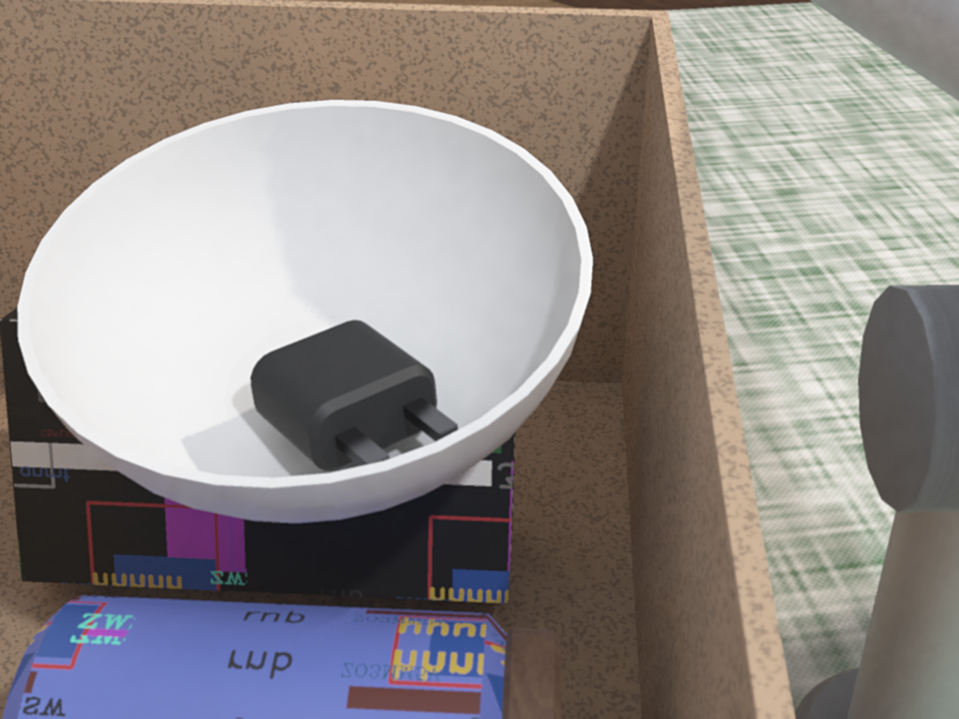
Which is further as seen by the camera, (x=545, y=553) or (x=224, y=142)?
(x=545, y=553)

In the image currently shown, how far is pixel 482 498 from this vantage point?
45.4cm

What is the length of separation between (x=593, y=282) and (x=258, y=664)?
10.89 inches

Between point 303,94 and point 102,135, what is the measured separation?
3.35 inches

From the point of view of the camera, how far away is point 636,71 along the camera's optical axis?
52.4 cm

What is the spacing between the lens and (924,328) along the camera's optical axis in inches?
12.01

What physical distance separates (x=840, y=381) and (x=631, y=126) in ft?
0.533

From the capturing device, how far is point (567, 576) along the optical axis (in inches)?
19.74

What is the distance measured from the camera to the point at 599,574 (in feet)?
1.648

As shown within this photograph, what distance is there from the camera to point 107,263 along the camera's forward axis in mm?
416

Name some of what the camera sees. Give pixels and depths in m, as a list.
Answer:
- plug (346, 396): 0.371 m

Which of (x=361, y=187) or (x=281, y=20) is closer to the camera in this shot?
(x=361, y=187)

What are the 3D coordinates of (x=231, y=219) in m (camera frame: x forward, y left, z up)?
(0.442, 0.080, 0.045)

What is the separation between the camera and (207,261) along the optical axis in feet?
1.438

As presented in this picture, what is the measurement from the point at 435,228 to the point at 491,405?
73 mm

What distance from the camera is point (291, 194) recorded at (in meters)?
0.446

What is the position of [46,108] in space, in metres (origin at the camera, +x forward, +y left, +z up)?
(0.545, 0.172, 0.100)

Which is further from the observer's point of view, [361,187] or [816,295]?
[816,295]
